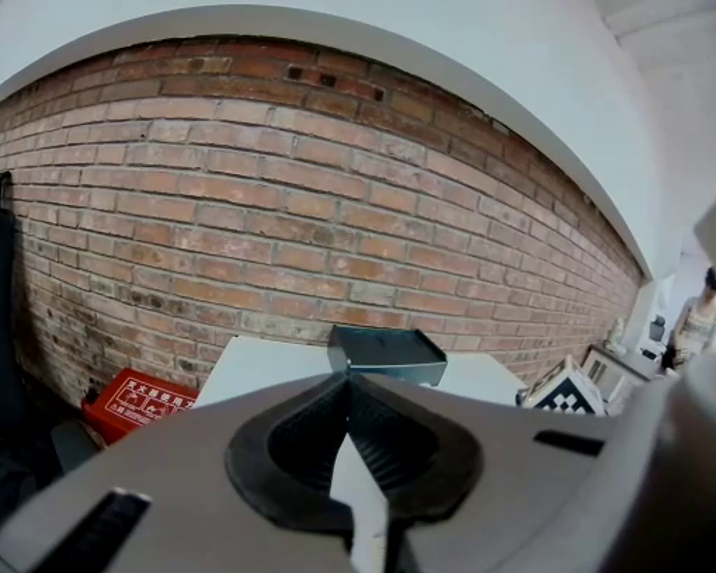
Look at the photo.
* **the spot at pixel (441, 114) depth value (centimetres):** 41.5
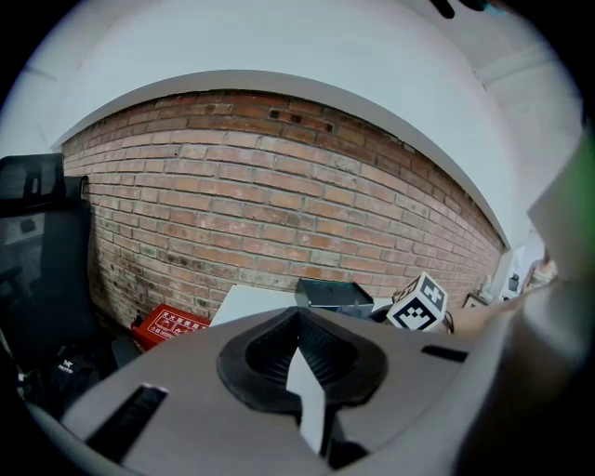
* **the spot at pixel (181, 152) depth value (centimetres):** 37.8
